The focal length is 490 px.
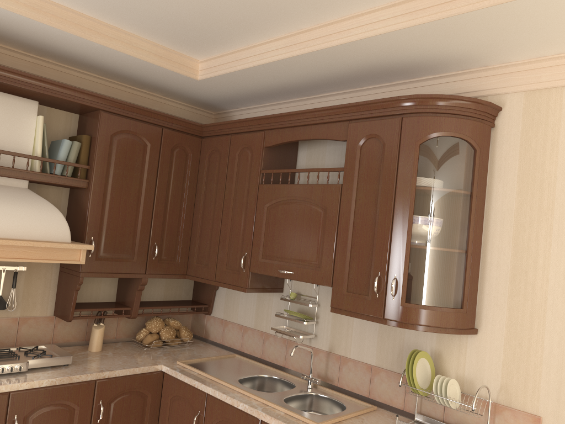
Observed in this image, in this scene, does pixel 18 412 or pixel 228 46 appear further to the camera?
pixel 228 46

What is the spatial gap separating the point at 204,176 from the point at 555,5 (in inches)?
85.3

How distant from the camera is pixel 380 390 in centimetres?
247

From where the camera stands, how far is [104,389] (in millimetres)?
2531

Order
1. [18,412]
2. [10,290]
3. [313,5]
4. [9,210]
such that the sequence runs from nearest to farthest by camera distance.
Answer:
[313,5] < [18,412] < [9,210] < [10,290]

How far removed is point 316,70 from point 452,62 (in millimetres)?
667

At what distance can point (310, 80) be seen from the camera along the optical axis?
8.84ft

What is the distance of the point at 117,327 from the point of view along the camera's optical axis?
3.21 m

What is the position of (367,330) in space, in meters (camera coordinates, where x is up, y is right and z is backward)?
(-0.62, 0.45, -2.57)

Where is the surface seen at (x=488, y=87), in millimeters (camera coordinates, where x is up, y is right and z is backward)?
(571, 943, -2246)

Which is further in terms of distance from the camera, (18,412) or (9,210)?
(9,210)

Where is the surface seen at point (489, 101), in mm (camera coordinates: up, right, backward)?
(483, 908, -2145)

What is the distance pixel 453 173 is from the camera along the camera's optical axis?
213 cm

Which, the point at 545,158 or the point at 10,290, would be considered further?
the point at 10,290

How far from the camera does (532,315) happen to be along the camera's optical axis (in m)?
2.03

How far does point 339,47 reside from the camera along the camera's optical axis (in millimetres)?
2197

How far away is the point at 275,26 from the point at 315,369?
6.03 feet

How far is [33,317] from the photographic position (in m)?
2.83

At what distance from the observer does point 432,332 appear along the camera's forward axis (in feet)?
7.62

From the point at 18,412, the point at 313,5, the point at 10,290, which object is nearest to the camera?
the point at 313,5

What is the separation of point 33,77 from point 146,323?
1612 millimetres

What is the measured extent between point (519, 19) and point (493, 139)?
1.94 feet

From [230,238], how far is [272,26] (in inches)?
49.7
